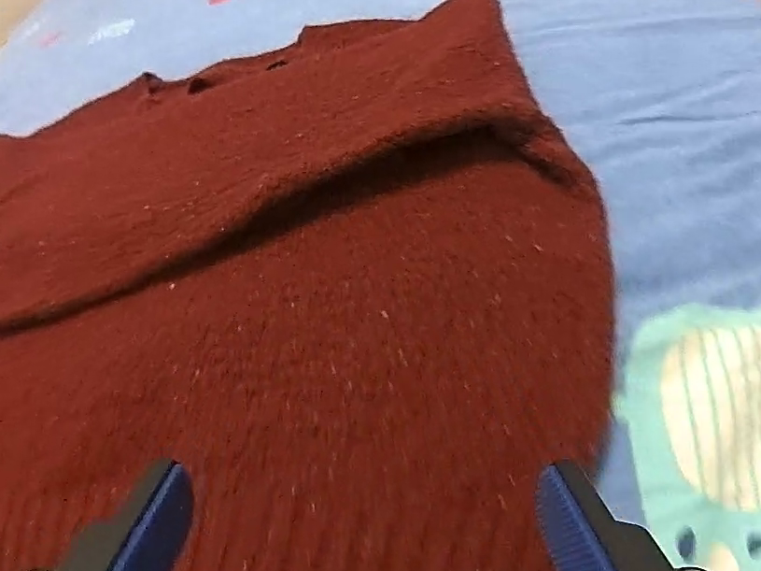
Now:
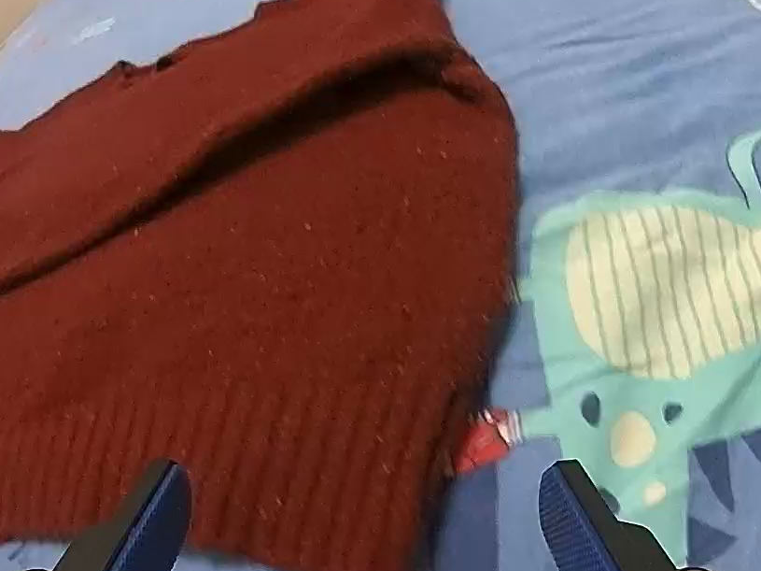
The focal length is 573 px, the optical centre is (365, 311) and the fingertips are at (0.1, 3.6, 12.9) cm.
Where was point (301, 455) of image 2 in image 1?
out of view
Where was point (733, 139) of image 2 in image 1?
out of view
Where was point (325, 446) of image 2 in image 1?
out of view
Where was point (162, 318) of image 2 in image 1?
[209, 400]
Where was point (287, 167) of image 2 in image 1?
[354, 236]
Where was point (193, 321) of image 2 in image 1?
[249, 411]
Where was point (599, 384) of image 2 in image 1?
[695, 518]
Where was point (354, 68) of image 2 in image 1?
[433, 129]
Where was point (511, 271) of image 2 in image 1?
[609, 389]
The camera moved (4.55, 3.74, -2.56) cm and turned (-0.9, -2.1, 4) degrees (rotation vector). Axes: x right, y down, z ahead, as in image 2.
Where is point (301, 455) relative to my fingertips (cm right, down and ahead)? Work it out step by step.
In image 1: out of view, so can't triangulate
Depth by eye ≈ 21.3 cm
Right of the camera = (x − centre x) × depth ÷ focal length = (301 − 365) × 21.3 ÷ 573 = -2.4 cm
Down from the camera = (y − centre y) × depth ÷ focal length = (455 − 311) × 21.3 ÷ 573 = 5.4 cm
Offset = (right, down, depth) − fingertips = (-2.4, 5.4, 21.3) − (0.1, 3.6, 12.9) = (-2.5, 1.8, 8.4) cm
Is that point where the fingertips would close? no
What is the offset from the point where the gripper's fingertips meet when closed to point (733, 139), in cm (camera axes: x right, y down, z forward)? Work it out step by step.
In image 1: out of view, so can't triangulate
Depth by eye ≈ 24.0 cm
Right of the camera ≈ 18.9 cm
Down from the camera ≈ -8.8 cm
Offset = (right, down, depth) − fingertips = (18.9, -8.8, 24.0) − (0.1, 3.6, 12.9) = (18.8, -12.4, 11.1) cm
Is that point where the fingertips would close? no
